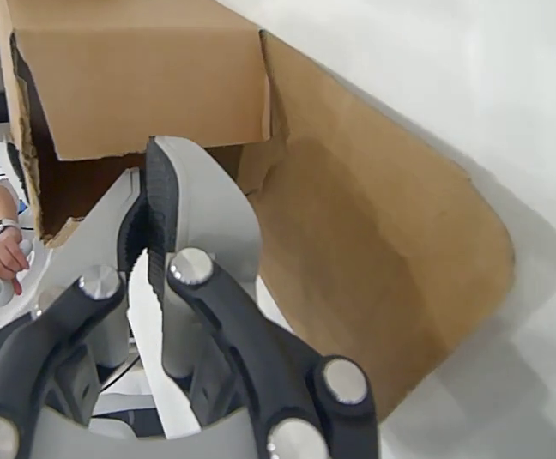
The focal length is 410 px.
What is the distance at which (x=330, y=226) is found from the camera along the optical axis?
0.125 m

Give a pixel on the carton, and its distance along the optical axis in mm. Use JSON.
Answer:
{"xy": [135, 63], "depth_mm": 110}

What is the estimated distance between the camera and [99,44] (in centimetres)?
10.3

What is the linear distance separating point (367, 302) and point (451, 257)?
2.9 centimetres

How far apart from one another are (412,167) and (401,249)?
0.065 feet

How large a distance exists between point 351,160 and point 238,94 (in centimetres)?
4.4

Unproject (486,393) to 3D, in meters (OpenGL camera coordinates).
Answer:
(0.042, -0.033, -0.099)

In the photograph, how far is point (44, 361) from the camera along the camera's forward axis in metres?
0.065

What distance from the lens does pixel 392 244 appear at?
10.8cm

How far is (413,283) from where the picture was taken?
105 mm

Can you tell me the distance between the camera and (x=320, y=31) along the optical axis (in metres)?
0.111

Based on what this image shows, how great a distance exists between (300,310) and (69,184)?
0.101 meters

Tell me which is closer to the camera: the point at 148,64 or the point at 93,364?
the point at 93,364

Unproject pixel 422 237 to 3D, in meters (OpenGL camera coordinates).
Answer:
(0.031, -0.001, -0.101)

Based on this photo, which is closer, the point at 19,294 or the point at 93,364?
the point at 93,364

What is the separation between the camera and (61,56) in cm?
9.9

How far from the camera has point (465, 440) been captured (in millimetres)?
106

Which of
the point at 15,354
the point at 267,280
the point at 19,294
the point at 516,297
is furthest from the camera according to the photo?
the point at 19,294
